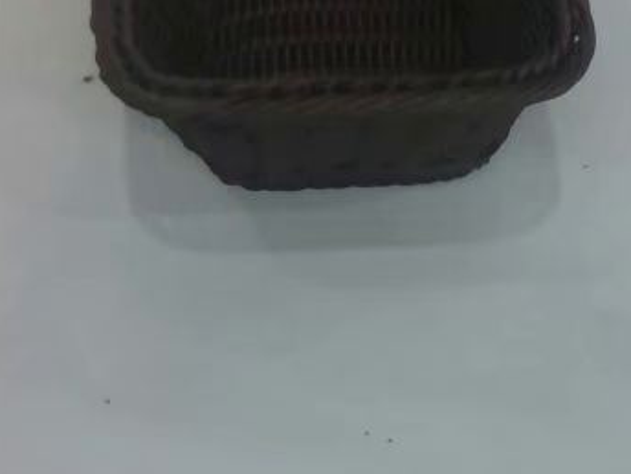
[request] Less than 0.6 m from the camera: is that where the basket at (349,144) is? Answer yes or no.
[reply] Yes
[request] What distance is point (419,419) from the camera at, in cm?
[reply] 46.7
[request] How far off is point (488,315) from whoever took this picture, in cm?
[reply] 49.6
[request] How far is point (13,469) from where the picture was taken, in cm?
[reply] 45.3
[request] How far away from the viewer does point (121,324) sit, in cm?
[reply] 49.1
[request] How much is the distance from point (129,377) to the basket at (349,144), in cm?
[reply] 13.5
